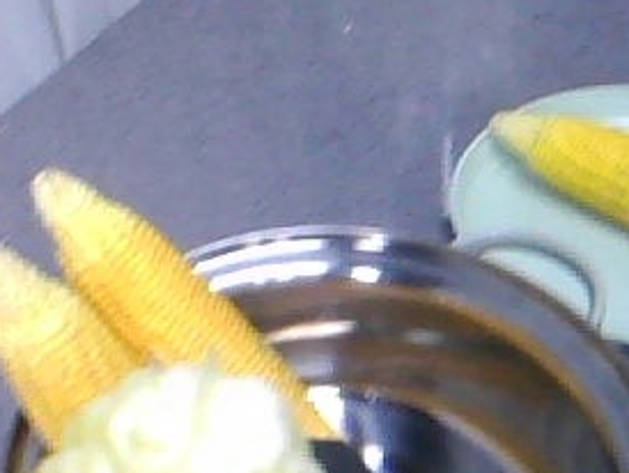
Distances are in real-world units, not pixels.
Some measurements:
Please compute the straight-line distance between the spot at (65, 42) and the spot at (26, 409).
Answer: Roughly 18.0 inches.
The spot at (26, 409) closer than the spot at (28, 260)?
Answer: Yep
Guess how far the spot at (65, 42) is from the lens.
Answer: Roughly 31.6 inches.
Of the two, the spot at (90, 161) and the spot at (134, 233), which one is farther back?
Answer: The spot at (90, 161) lies farther out.
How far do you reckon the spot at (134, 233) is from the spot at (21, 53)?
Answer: The distance is about 15.9 inches.
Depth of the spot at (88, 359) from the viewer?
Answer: Looks like 15.1 inches.
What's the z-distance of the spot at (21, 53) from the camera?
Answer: The camera is 30.6 inches from the spot at (21, 53).
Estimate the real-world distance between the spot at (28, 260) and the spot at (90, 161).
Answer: 3.7 inches
